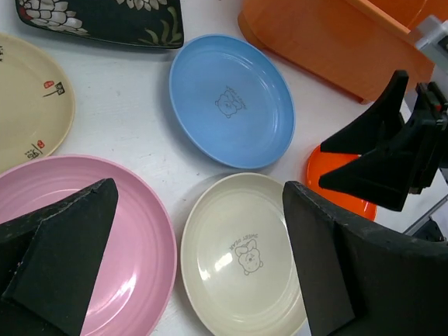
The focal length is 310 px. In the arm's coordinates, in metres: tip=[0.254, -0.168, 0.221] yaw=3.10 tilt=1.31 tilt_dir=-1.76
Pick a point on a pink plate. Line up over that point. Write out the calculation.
Pink plate: at (134, 282)
Spot straight below the gripper: (113, 233)
Error right in the image ≈ 0.027 m
Error up in the image ≈ -0.047 m
Image right, in the arm's axes = (cos(yaw), sin(yaw)) = (cos(3.10), sin(3.10)) = (-0.999, 0.042)
Image up, in the arm's axes = (-sin(yaw), cos(yaw)) = (-0.042, -0.999)
Move = error right × image right + error up × image up = 0.027 × (-0.999, 0.042) + (-0.047) × (-0.042, -0.999) = (-0.025, 0.048) m
Goal = tip + move = (0.254, -0.168) + (-0.025, 0.048) = (0.229, -0.120) m
Distance to move = √((-0.025)² + 0.048²) = 0.054 m
Lined up already (within 0.02 m)? 0.054 ≥ 0.02, so no
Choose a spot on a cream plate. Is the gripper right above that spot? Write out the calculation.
Cream plate: at (21, 101)
Spot straight below the gripper: (113, 233)
Error right in the image ≈ -0.109 m
Error up in the image ≈ 0.124 m
Image right, in the arm's axes = (cos(yaw), sin(yaw)) = (cos(3.10), sin(3.10)) = (-0.999, 0.042)
Image up, in the arm's axes = (-sin(yaw), cos(yaw)) = (-0.042, -0.999)
Move = error right × image right + error up × image up = -0.109 × (-0.999, 0.042) + 0.124 × (-0.042, -0.999) = (0.104, -0.128) m
Goal = tip + move = (0.254, -0.168) + (0.104, -0.128) = (0.358, -0.296) m
Distance to move = √(0.104² + (-0.128)²) = 0.165 m
Lined up (within 0.02 m)? 0.165 ≥ 0.02, so no
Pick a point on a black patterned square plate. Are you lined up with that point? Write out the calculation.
Black patterned square plate: at (114, 2)
Spot straight below the gripper: (113, 233)
Error right in the image ≈ -0.038 m
Error up in the image ≈ 0.284 m
Image right, in the arm's axes = (cos(yaw), sin(yaw)) = (cos(3.10), sin(3.10)) = (-0.999, 0.042)
Image up, in the arm's axes = (-sin(yaw), cos(yaw)) = (-0.042, -0.999)
Move = error right × image right + error up × image up = -0.038 × (-0.999, 0.042) + 0.284 × (-0.042, -0.999) = (0.026, -0.285) m
Goal = tip + move = (0.254, -0.168) + (0.026, -0.285) = (0.280, -0.453) m
Distance to move = √(0.026² + (-0.285)²) = 0.286 m
Lined up (within 0.02 m)? 0.286 ≥ 0.02, so no
